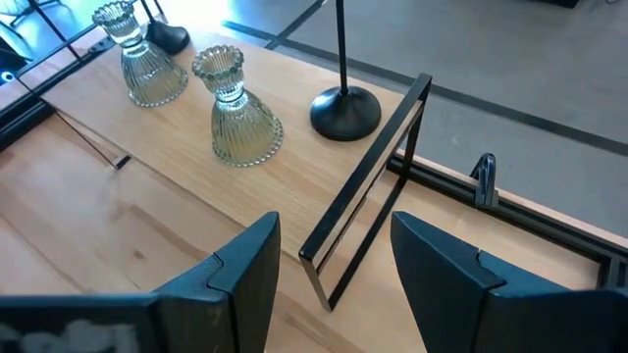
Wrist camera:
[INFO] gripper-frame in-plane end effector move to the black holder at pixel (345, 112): 2.0cm to the right; 0.7cm up
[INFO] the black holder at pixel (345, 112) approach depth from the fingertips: 20.1cm
